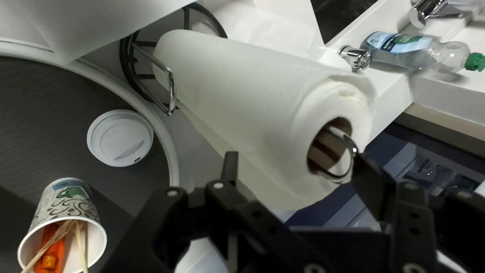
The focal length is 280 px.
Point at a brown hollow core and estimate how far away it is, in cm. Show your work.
Position in the image: (327, 149)
Edge pixels: (314, 172), (344, 118)
Span in pixels = sqrt((344 - 314)**2 + (172 - 118)**2) = 62 px
Actual span ~ 4.3 cm
Distance from the camera = focal length * actual span / span in pixels = 280 * 4.3 / 62 = 19.4 cm
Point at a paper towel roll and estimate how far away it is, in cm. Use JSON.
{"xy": [260, 96], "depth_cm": 19.8}
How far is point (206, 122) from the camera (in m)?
0.26
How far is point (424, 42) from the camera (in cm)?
53.3
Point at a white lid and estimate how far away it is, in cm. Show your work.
Position in the image: (120, 132)
Edge pixels: (98, 159), (141, 116)
Span in pixels = sqrt((141 - 98)**2 + (159 - 116)**2) = 61 px
Actual span ~ 8.9 cm
Distance from the camera = focal length * actual span / span in pixels = 280 * 8.9 / 61 = 40.9 cm
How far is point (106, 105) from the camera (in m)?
0.39
